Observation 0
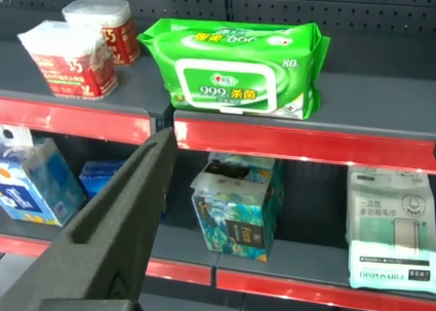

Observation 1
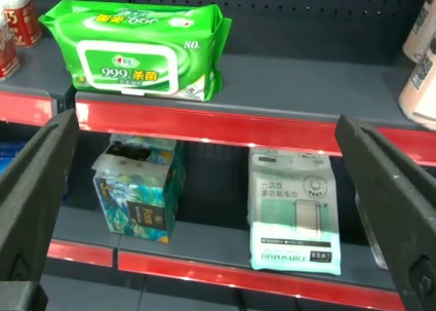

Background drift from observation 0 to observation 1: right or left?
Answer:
left
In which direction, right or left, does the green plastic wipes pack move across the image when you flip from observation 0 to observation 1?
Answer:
left
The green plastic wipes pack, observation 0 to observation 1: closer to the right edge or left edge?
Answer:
left edge
